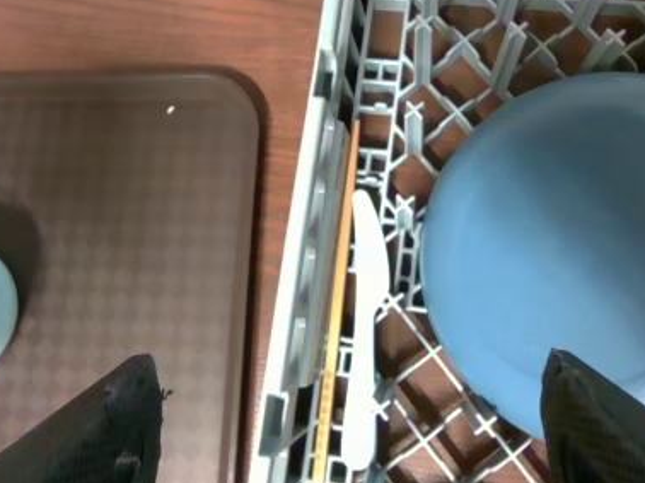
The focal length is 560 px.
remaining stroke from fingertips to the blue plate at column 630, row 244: 13.7 centimetres.
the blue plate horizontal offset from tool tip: Right: 11.8 centimetres.
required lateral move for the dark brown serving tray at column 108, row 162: Left.
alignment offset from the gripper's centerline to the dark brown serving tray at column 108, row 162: Left: 18.8 centimetres and down: 7.8 centimetres.
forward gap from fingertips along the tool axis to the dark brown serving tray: 31.6 centimetres.
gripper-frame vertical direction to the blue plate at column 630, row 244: Down.
